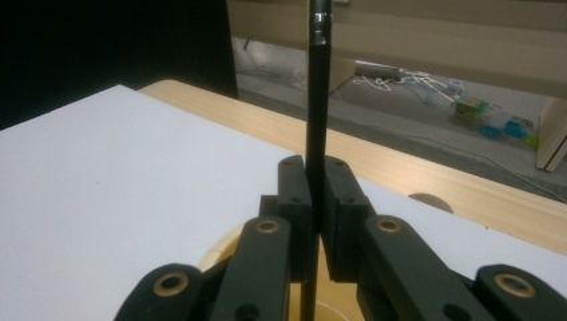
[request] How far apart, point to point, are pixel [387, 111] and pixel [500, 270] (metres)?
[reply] It's about 1.781m.
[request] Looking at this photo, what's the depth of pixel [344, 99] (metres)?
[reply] 1.842m or so.
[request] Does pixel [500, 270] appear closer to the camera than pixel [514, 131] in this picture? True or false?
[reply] true
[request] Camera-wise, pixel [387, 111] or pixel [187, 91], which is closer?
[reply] Pixel [187, 91] is the nearer one.
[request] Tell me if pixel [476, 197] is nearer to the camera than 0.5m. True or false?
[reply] true
